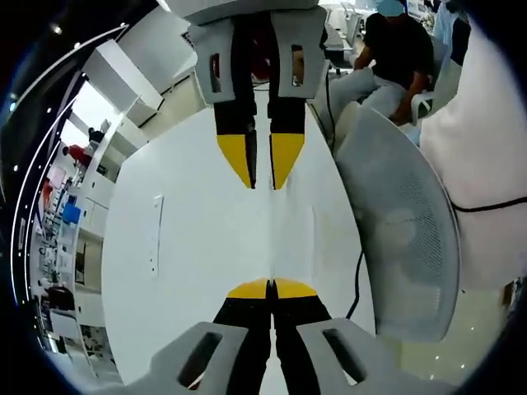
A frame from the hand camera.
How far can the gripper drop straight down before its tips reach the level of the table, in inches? 9.3 inches
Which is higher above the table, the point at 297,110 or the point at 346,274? The point at 297,110
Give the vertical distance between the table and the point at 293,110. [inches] 11.7 inches
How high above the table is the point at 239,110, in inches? 12.0 inches
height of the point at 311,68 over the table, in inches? 12.5 inches
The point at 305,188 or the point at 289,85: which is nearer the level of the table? The point at 305,188
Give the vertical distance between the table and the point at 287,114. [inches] 11.6 inches
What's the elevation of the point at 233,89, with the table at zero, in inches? 12.5 inches
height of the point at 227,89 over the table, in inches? 12.5 inches
